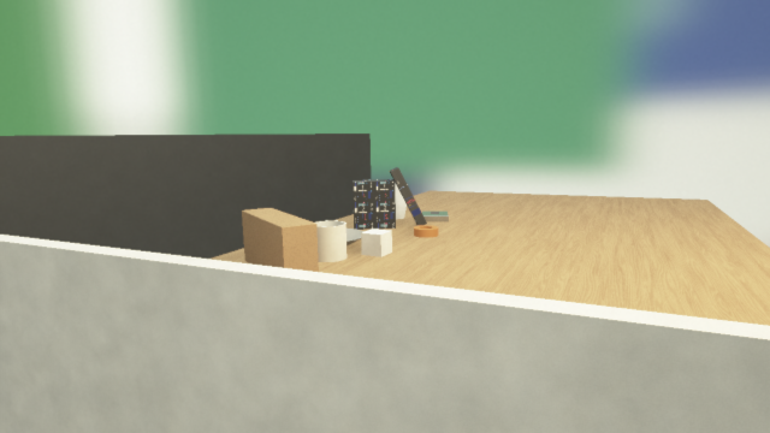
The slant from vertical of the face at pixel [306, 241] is 0°.
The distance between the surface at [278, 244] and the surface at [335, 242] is 175 mm.
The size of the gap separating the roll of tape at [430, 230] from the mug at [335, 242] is 233 mm.
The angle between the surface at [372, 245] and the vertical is 0°.
